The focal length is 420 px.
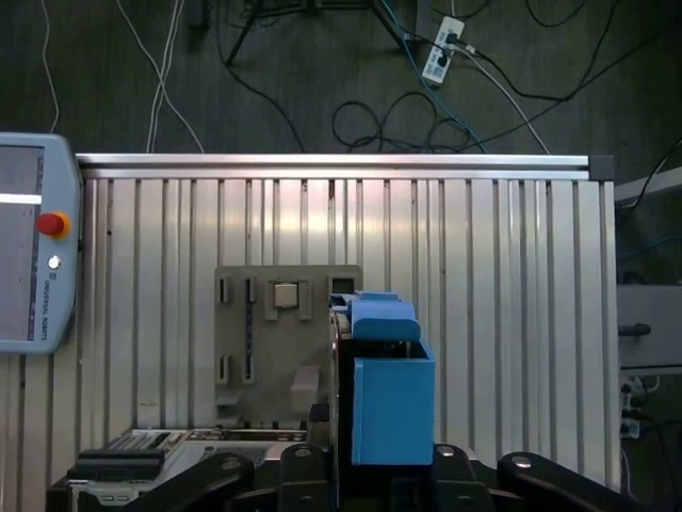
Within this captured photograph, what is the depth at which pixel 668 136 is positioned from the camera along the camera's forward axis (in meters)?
1.489

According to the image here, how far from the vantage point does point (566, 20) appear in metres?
1.483

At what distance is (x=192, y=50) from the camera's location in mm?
1472

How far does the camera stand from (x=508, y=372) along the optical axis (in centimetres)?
60.7

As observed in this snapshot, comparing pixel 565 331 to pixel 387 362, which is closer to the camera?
pixel 387 362

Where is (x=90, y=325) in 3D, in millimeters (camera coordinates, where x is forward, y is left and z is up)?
(598, 354, -93)

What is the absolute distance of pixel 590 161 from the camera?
2.027 feet

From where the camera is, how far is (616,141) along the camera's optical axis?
1483 millimetres

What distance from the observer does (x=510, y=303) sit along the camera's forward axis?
2.004ft

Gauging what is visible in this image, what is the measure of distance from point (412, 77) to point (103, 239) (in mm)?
1212

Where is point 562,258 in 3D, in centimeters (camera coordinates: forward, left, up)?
(61.5, -32.7, 0.3)

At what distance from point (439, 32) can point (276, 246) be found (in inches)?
47.90

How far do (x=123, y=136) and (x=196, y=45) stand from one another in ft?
1.342

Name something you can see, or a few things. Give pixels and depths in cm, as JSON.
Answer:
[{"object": "desk", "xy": [512, 277], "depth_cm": 61.3}, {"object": "grey fixture", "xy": [268, 321], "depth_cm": 59.3}]

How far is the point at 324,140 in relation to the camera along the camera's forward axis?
1.459m

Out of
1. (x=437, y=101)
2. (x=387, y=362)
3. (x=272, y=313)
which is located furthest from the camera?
(x=437, y=101)

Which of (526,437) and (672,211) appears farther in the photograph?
(672,211)

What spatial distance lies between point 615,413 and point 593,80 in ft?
4.364
